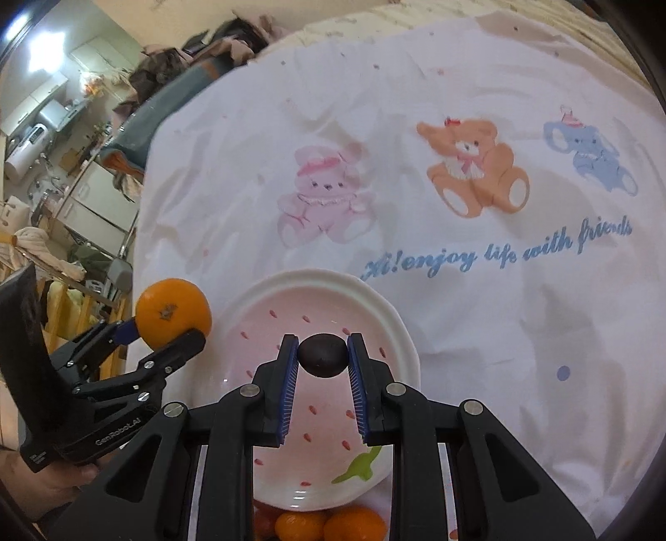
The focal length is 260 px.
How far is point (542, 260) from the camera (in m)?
0.142
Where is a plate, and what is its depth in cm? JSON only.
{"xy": [387, 316], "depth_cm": 17.5}
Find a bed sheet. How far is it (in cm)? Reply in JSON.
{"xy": [479, 325], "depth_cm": 15.1}
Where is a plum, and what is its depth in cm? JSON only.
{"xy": [323, 356], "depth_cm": 10.9}
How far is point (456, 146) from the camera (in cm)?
20.9
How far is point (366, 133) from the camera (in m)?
0.269
